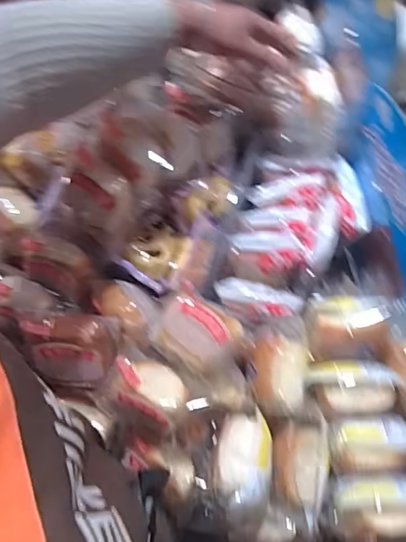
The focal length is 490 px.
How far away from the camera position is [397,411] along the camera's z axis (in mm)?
540

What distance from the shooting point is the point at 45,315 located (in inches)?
22.87

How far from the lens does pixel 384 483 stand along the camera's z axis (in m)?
0.497

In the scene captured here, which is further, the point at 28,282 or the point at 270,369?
the point at 28,282

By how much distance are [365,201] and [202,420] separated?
354mm

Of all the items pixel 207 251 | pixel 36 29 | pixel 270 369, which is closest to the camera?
pixel 36 29

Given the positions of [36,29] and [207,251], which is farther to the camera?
[207,251]

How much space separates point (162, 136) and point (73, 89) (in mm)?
151

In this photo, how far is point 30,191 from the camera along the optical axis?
2.211 feet

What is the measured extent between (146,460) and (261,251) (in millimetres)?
283

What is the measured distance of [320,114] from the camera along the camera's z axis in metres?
0.635

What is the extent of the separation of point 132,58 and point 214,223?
22.2 centimetres

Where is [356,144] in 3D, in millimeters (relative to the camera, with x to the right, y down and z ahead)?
(215, -177, 659)

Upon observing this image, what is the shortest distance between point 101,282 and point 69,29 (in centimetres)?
28.2

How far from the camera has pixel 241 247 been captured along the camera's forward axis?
24.71 inches

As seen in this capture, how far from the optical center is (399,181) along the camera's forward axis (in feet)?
1.786

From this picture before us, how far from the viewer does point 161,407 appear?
1.661 ft

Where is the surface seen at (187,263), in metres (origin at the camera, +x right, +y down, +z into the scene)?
(-0.017, -0.010, 0.643)

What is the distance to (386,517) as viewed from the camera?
1.595 ft

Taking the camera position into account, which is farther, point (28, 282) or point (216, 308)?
point (28, 282)

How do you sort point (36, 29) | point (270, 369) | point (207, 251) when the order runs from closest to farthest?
1. point (36, 29)
2. point (270, 369)
3. point (207, 251)

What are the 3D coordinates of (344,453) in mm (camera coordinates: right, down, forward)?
(151, 192, 505)

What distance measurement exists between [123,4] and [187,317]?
0.325m
